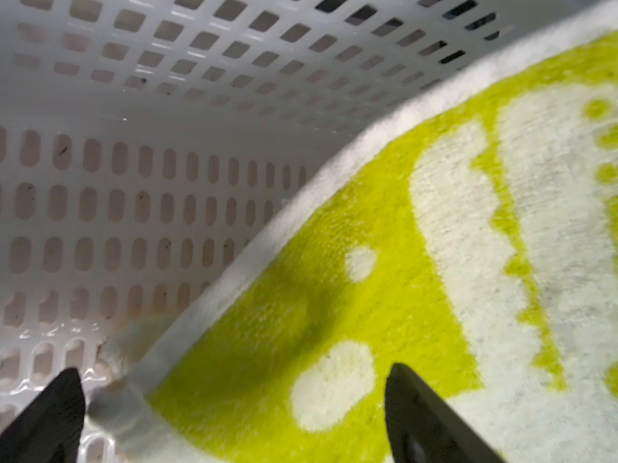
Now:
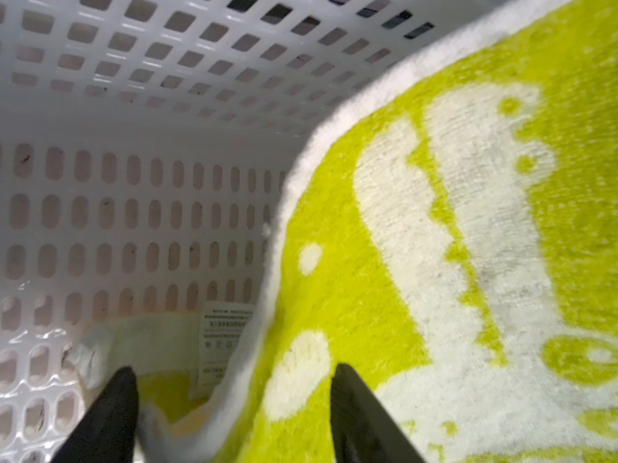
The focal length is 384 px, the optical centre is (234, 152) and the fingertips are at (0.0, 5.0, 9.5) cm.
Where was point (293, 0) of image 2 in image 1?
out of view
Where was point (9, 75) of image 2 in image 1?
[51, 64]
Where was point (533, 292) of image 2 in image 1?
[602, 311]
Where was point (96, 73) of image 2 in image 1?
[138, 64]
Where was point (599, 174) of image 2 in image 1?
out of view
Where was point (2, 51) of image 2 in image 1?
[47, 39]
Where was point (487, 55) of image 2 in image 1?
[581, 53]
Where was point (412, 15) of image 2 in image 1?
[477, 5]
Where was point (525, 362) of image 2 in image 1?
[587, 387]
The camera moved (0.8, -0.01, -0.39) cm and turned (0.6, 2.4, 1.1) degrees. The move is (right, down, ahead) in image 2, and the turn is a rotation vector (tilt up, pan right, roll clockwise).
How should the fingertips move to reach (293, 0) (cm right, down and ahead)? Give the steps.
In image 1: out of view, so can't triangulate
Estimated depth ≈ 9.0 cm
Right of the camera ≈ 1.4 cm
Down from the camera ≈ -3.4 cm
Offset = (right, down, depth) − fingertips = (1.4, -3.4, 9.0) − (0.0, 5.0, 9.5) = (1.4, -8.4, -0.5) cm
Between the fingers? no
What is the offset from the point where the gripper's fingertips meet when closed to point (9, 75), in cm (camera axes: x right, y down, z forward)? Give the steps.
In image 1: (51, 64)
Lens distortion: small
With the camera's turn undone = (51, 64) rotated by (-0.6, -2.4, -1.1) degrees = (30, 70)
Disparity in x = 30 − 9 = 21 px
Pixels from centre = 30 − 234 = -204 px
Depth = (focal length × move right − pixels from centre × move ahead) / disparity = (384 × 0.8 − (-204) × (-0.39)) / 21 = (307.2 − 79.56) / 21 = 227.64 / 21 = 10.8 cm
Right of the camera = (x − centre x) × depth / focal length = (9 − 234) × 10.8 / 384 = -6.3 cm
Down from the camera = (y − centre y) × depth / focal length = (75 − 152) × 10.8 / 384 = -2.2 cm
Offset = (right, down, depth) − fingertips = (-6.3, -2.2, 10.8) − (0.0, 5.0, 9.5) = (-6.3, -7.2, 1.3) cm
Between the fingers? no
